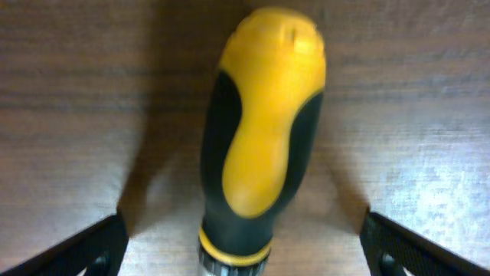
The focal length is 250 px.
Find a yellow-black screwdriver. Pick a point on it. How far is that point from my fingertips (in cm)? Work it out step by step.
Where the fingertips would meet: pixel (243, 226), depth ≈ 9.5 cm
Yellow-black screwdriver: pixel (266, 100), depth ≈ 5.1 cm
Forward = object depth - fingertip depth = 5.1 - 9.5 = -4.4 cm
Right of the fingertips ≈ 0.5 cm
Down from the fingertips ≈ -4.2 cm
Distance = √(forward² + right² + down²) = √((-4.4)² + 0.5² + (-4.2)²) = 6.1 cm
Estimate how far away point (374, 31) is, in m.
0.076
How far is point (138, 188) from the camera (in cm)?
9.4
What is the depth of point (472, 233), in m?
0.099
